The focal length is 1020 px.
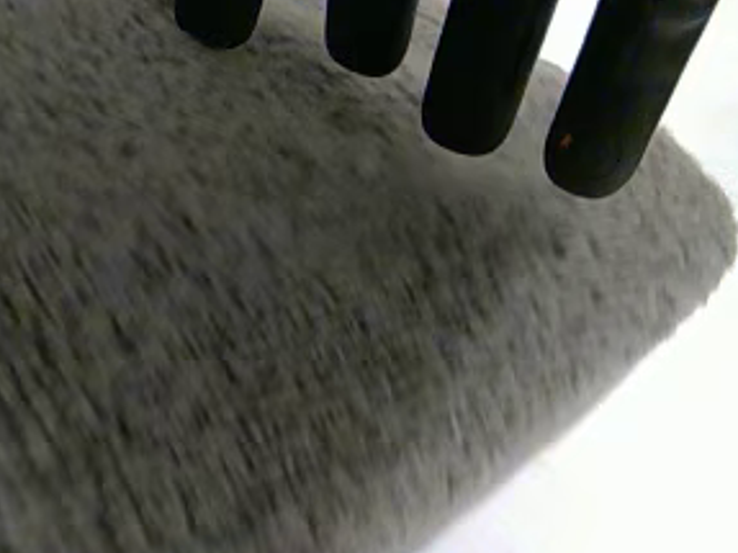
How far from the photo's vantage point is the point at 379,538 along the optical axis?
0.525ft

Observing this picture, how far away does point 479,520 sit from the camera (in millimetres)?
181

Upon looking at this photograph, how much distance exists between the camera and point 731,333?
0.29 m

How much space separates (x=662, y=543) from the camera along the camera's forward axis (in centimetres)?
20.9

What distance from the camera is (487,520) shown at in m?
0.18

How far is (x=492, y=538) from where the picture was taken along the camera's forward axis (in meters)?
0.18

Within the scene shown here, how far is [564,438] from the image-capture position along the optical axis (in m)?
0.21

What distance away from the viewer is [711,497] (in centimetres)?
23.1

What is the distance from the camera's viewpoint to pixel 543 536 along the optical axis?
7.45 inches
